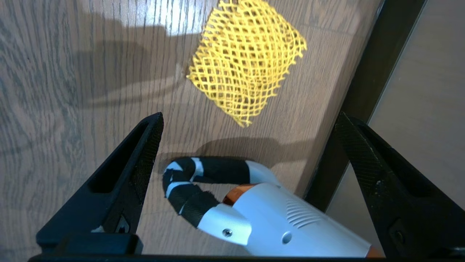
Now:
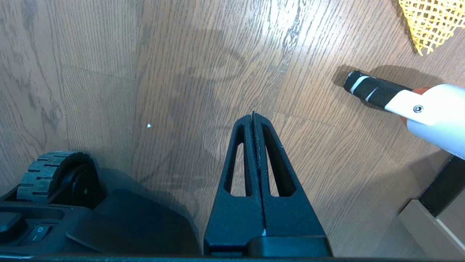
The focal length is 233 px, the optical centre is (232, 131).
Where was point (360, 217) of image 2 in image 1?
out of view
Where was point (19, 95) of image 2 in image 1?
out of view
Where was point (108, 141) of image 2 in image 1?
out of view
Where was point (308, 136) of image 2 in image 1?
[154, 228]
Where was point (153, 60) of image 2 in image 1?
out of view
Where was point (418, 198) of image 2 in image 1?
hidden
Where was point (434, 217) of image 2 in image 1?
hidden
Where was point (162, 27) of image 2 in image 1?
out of view
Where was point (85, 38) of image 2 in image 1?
out of view
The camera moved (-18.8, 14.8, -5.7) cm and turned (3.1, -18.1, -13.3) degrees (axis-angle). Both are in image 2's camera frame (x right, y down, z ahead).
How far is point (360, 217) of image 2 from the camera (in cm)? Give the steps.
Match in image 1: out of view, so can't triangulate
Estimated depth ≈ 54.1 cm
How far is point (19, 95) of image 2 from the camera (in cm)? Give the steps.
Match in image 1: out of view, so can't triangulate
Estimated depth ≈ 43.0 cm
